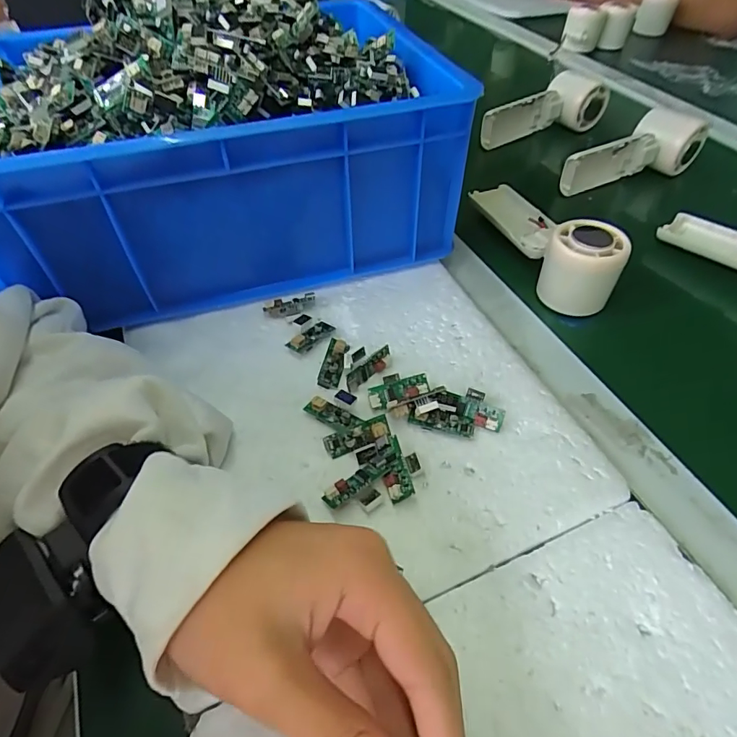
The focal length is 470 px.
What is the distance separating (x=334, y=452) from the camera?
10.71 inches

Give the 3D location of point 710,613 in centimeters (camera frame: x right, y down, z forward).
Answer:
(16.1, 11.5, 22.1)

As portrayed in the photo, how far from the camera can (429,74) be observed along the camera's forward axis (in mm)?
343

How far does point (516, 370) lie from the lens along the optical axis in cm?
31.5

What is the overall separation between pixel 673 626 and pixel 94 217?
1.237ft

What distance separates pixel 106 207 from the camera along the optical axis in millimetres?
277

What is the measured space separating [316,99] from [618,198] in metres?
0.378

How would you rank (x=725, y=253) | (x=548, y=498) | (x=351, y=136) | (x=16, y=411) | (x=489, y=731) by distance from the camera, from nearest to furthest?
1. (x=489, y=731)
2. (x=16, y=411)
3. (x=548, y=498)
4. (x=351, y=136)
5. (x=725, y=253)

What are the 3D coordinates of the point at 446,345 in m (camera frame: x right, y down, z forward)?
(0.055, -0.016, 0.331)

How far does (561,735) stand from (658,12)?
102.0 centimetres

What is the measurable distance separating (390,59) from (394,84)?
29mm

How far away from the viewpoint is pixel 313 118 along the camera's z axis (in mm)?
266

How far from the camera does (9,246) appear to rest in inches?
10.88

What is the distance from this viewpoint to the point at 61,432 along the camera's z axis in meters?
0.208

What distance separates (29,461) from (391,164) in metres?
0.269

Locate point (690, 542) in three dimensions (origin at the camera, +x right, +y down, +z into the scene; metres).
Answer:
(0.175, 0.094, 0.255)

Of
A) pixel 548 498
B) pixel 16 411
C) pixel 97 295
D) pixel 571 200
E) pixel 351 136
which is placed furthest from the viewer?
pixel 571 200

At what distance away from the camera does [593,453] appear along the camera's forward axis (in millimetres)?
273

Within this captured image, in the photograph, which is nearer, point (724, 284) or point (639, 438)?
point (639, 438)

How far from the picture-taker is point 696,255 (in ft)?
1.354

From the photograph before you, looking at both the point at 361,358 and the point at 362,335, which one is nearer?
the point at 361,358

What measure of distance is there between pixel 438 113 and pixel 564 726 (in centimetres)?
32.1

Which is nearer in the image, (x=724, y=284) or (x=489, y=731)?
(x=489, y=731)
